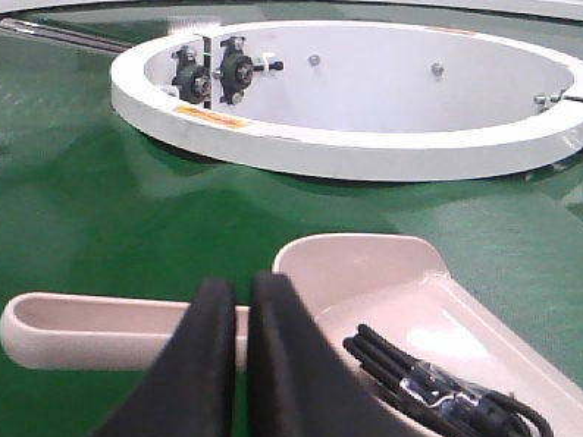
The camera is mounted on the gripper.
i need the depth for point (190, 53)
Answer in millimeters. The camera is 988 mm from point (190, 53).
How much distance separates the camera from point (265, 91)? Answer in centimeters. Depth: 113.0 cm.
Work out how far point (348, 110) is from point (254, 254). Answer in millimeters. roughly 689 mm
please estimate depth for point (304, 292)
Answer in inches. 17.7 in from the camera.
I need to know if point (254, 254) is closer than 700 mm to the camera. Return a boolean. true
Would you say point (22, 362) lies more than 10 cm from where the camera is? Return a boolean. true
